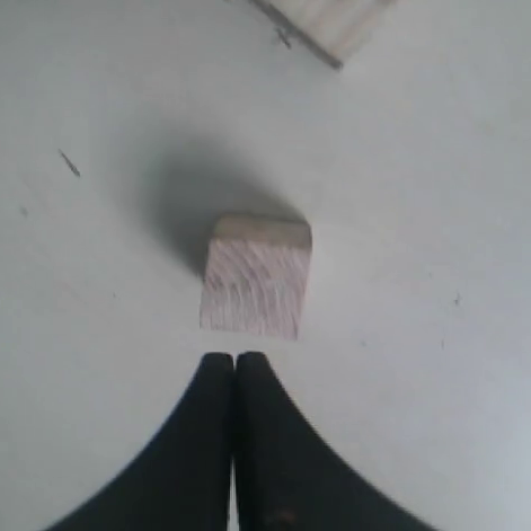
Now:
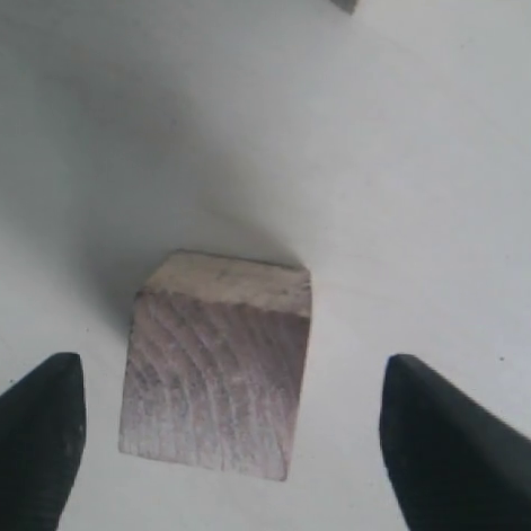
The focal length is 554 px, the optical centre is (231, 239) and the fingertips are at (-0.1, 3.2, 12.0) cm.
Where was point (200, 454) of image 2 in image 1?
[247, 326]
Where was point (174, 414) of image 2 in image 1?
[232, 304]
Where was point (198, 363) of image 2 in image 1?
[246, 276]
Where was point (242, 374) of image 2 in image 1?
[272, 281]
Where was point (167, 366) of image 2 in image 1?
[228, 277]
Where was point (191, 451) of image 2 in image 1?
[242, 325]
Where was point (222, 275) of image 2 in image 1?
[258, 227]
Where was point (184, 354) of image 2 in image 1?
[238, 271]
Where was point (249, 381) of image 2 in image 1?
[276, 285]
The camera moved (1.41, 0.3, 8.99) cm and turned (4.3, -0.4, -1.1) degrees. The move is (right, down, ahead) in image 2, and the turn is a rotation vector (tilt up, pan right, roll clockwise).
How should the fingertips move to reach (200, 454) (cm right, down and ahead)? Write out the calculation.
Same point in image 1: (247, 326)
Lens distortion: small
Corrected for the turn = (247, 326) rotated by (-4.3, 0.4, 1.1) degrees = (249, 370)
Disparity in y = 370 − 454 = -84 px
Pixels from centre = 370 − 239 = 131 px
Depth = (focal length × move down − pixels from centre × move ahead) ÷ disparity = (554 × 0.3 − 131 × 8.99) ÷ (-84) = (166.2 − 1177.69) ÷ (-84) = -1011.49 ÷ (-84) = 12.0 cm
Right of the camera = (x − centre x) × depth ÷ focal length = (200 − 231) × 12.0 ÷ 554 = -0.7 cm
Down from the camera = (y − centre y) × depth ÷ focal length = (454 − 239) × 12.0 ÷ 554 = 4.7 cm
Offset = (right, down, depth) − fingertips = (-0.7, 4.7, 12.0) − (-0.1, 3.2, 12.0) = (-0.6, 1.5, 0.0) cm
Between the fingers? maybe
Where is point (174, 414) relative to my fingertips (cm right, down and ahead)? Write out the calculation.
Same point in image 1: (232, 304)
Lens distortion: small
Corrected for the turn = (232, 304) rotated by (-4.3, 0.4, 1.1) degrees = (234, 347)
Disparity in y = 347 − 414 = -67 px
Pixels from centre = 347 − 239 = 108 px
Depth = (focal length × move down − pixels from centre × move ahead) ÷ disparity = (554 × 0.3 − 108 × 8.99) ÷ (-67) = (166.2 − 970.92) ÷ (-67) = -804.72 ÷ (-67) = 12.0 cm
Right of the camera = (x − centre x) × depth ÷ focal length = (174 − 231) × 12.0 ÷ 554 = -1.2 cm
Down from the camera = (y − centre y) × depth ÷ focal length = (414 − 239) × 12.0 ÷ 554 = 3.8 cm
Offset = (right, down, depth) − fingertips = (-1.2, 3.8, 12.0) − (-0.1, 3.2, 12.0) = (-1.1, 0.6, 0.0) cm
Between the fingers? yes
